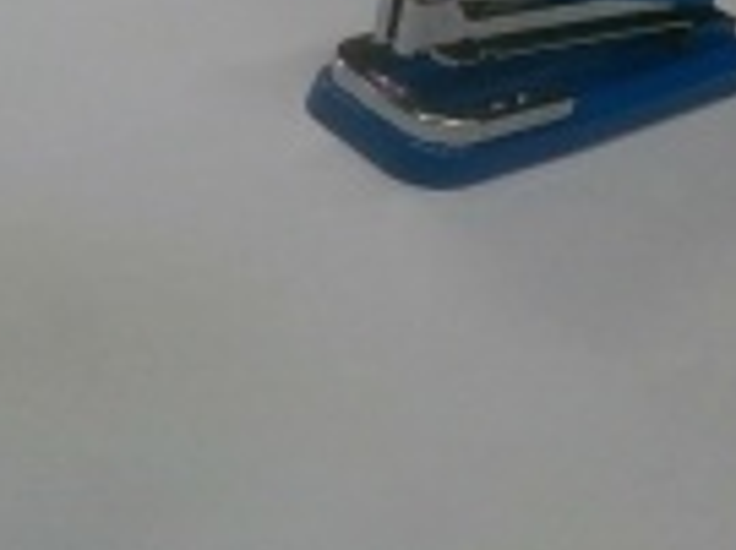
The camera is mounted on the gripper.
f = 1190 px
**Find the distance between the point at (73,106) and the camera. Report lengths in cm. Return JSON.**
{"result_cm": 31.2}

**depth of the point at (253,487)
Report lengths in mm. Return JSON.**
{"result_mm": 214}

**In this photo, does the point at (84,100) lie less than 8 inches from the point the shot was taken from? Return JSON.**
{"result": false}

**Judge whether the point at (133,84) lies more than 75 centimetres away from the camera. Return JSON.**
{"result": false}

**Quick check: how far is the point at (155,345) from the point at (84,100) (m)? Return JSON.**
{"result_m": 0.104}

